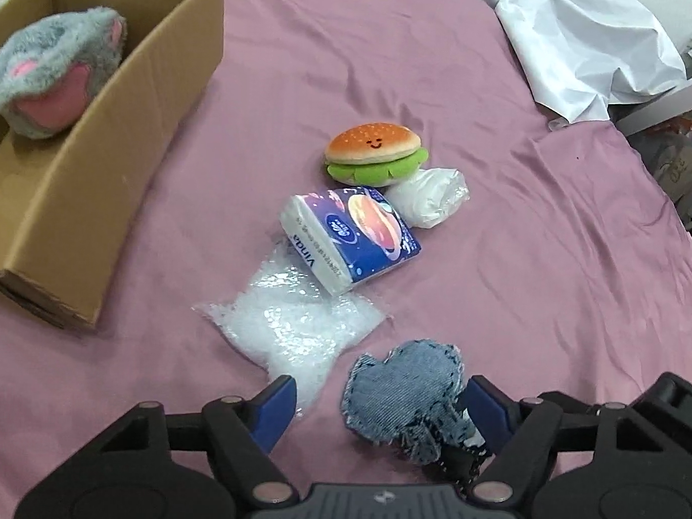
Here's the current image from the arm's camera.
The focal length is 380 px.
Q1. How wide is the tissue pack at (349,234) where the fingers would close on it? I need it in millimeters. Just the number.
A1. 47

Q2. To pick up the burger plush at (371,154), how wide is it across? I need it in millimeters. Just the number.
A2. 58

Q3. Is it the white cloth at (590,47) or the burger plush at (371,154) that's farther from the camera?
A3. white cloth

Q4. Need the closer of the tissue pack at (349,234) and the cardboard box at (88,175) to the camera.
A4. cardboard box

